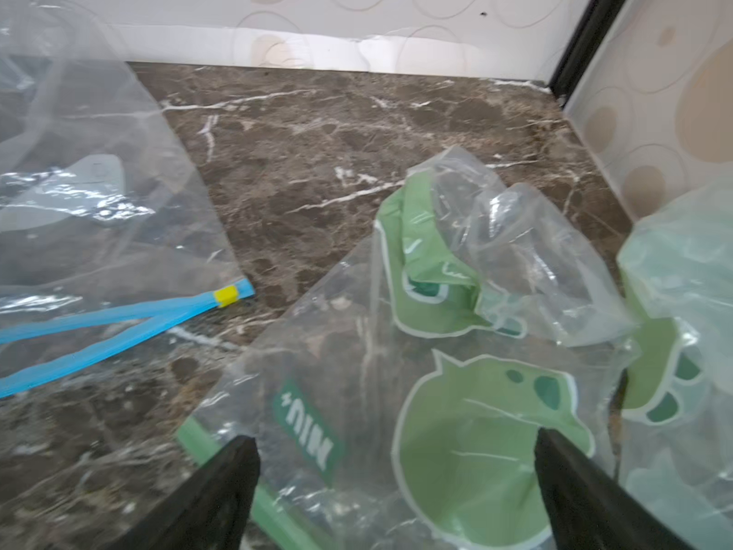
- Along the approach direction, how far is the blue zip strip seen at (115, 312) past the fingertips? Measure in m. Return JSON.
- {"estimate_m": 0.117}
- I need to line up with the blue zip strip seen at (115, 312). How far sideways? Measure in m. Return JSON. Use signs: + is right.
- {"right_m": -0.199}
